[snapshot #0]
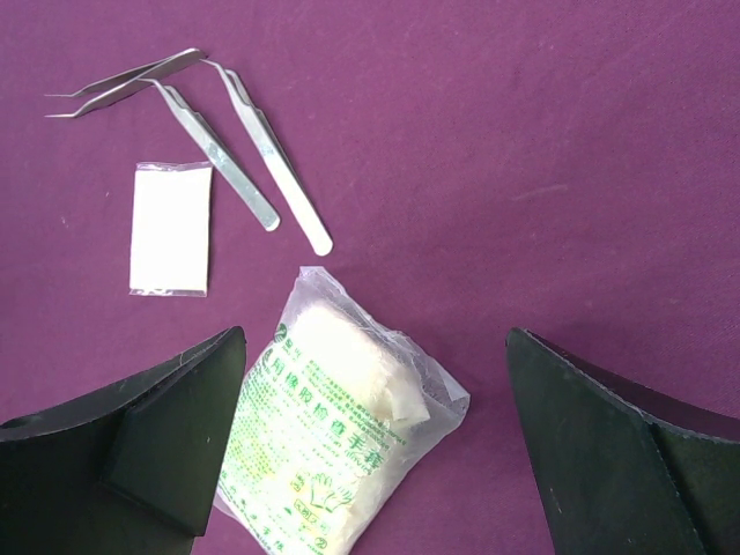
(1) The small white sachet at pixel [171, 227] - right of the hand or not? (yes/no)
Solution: No
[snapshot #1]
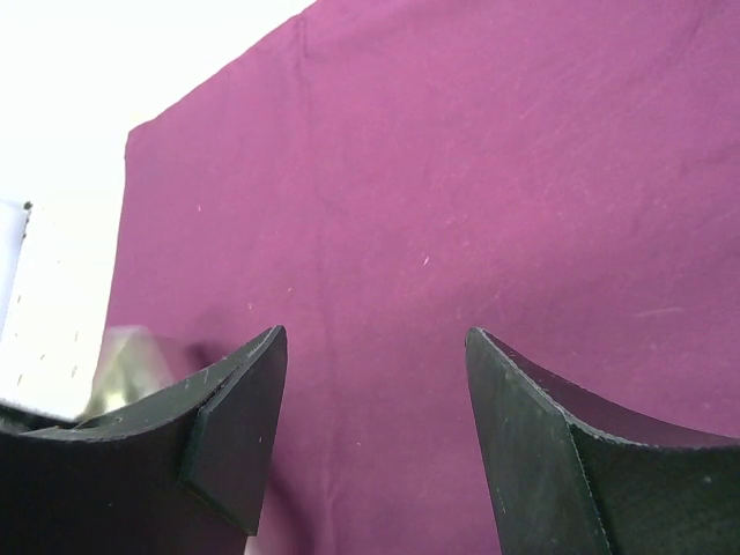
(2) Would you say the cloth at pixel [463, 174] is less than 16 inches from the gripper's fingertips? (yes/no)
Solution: Yes
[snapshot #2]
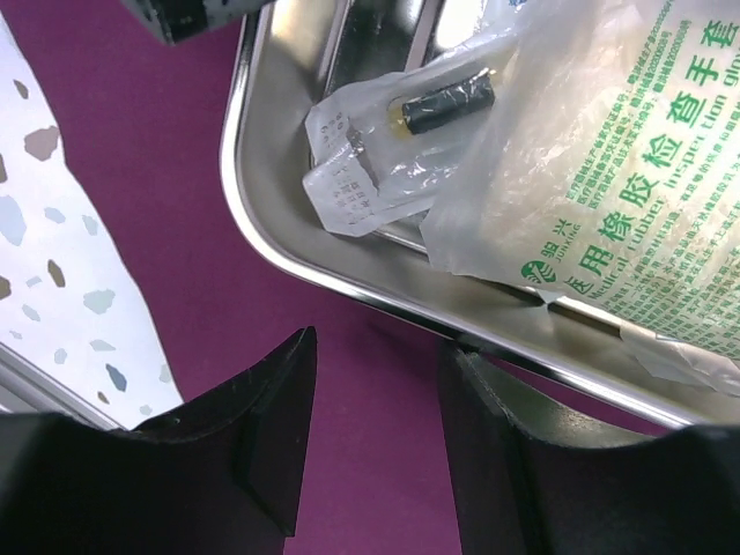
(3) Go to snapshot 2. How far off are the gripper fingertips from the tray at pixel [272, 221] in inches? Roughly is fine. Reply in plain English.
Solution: About 2 inches.
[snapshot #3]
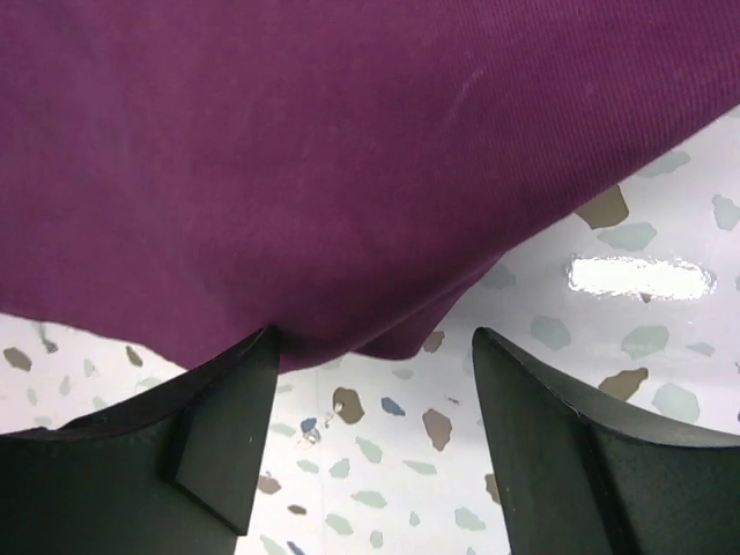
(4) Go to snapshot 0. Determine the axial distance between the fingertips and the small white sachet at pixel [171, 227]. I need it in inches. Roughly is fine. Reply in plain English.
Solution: Approx. 4 inches.
